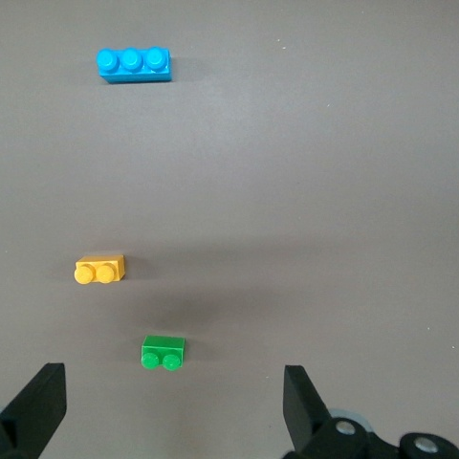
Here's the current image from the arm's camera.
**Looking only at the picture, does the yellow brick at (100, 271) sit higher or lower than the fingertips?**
Higher

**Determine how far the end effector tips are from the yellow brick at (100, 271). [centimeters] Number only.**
38.3

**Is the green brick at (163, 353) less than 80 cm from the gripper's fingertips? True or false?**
True

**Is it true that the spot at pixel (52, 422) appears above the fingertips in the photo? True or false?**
False

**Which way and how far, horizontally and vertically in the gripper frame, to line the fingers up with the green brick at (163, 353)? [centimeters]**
4.6 left / 15.4 down

